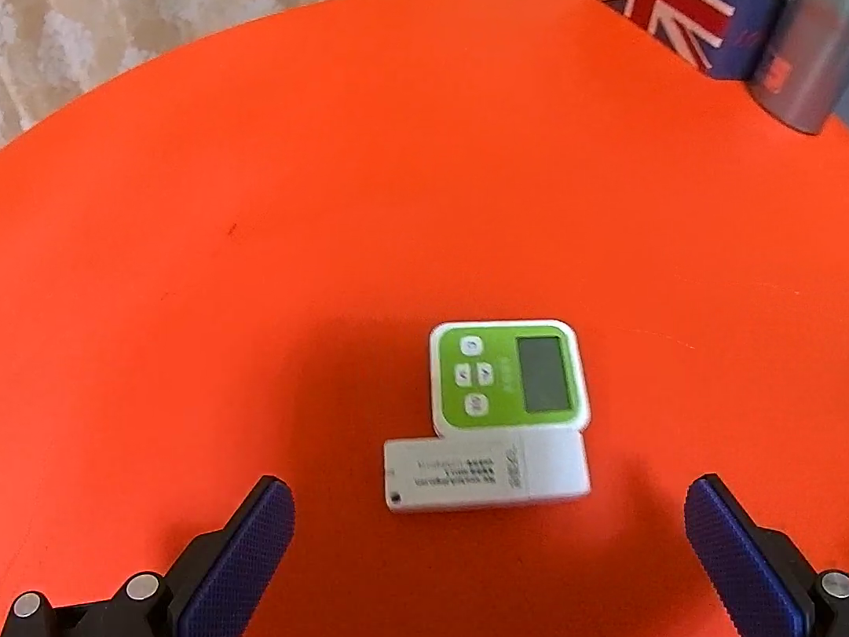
In a vertically flipped version of this photo, is the grey-blue tumbler on the left or right? Return JSON.

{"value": "right"}

Which one, the green timer or the grey-blue tumbler, is not the leftmost of the two? Return JSON.

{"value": "the grey-blue tumbler"}

Would `dist(the green timer) > dist(the grey-blue tumbler)` evaluate to true, with dist measured from the camera? Return JSON.

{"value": "no"}

If the grey-blue tumbler and the green timer were towed in a line straight toward the camera, would the grey-blue tumbler be in front? Return JSON.

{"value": "no"}

If your eyes travel down the frame, which of the grey-blue tumbler or the green timer is the final one they meet? Return JSON.

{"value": "the green timer"}

If the camera pans left, will the Union Jack tissue box at (709, 4) drift toward the middle of the frame? Return JSON.

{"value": "no"}

